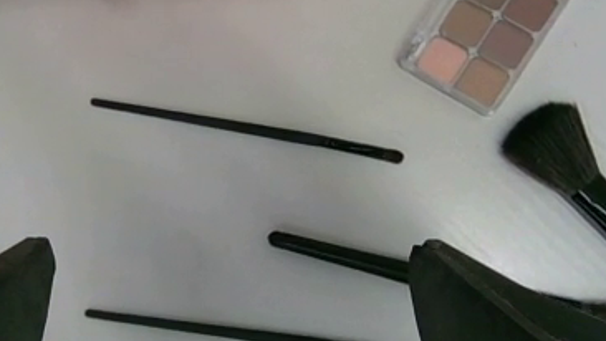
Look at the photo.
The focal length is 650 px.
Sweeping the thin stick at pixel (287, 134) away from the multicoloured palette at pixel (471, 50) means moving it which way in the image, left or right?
left
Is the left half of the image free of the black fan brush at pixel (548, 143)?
yes
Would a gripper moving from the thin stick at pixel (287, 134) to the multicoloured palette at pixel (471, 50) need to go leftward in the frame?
no
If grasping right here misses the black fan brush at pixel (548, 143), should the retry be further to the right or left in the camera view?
right
